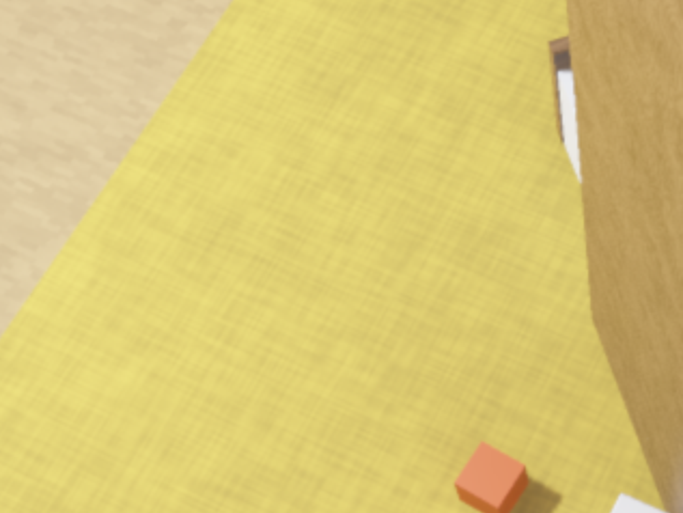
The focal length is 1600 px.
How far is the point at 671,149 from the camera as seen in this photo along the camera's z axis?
0.636 m

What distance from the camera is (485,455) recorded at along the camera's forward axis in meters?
1.027

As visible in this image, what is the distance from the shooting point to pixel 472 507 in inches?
41.19

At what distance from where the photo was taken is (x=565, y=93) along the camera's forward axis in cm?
106.4

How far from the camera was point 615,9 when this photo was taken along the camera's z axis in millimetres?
663
